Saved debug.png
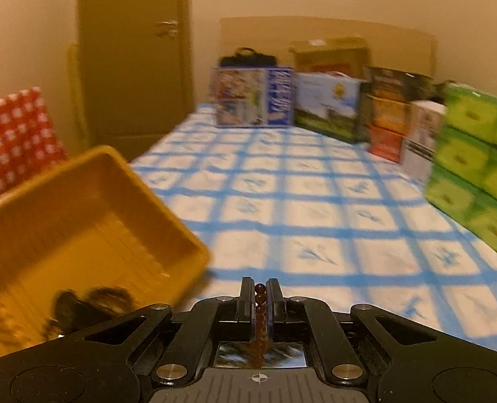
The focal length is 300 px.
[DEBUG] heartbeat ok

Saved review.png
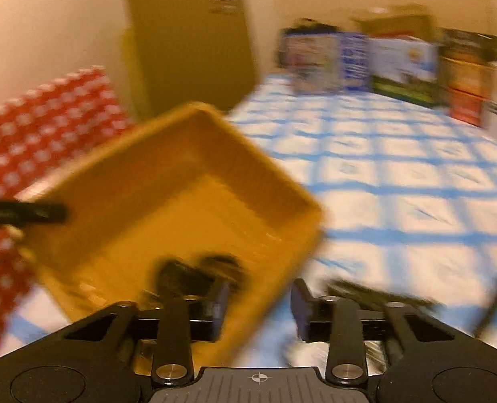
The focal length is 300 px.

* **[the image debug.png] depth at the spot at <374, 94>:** 74.9 cm.
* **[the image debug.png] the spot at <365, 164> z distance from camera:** 72.1 cm.
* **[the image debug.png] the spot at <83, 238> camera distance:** 34.6 cm.
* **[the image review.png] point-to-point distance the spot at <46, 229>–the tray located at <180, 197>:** 16.0 cm.
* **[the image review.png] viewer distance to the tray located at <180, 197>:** 34.7 cm.
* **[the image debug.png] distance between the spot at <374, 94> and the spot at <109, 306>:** 79.8 cm.
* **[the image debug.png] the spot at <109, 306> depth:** 29.6 cm.
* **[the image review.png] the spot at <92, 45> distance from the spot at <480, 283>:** 225.9 cm.
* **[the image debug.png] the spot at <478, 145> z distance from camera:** 41.0 cm.
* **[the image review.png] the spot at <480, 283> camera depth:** 23.5 cm.
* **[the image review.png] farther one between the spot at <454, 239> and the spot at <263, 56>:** The spot at <263, 56>.
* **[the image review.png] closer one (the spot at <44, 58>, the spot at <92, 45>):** The spot at <44, 58>.
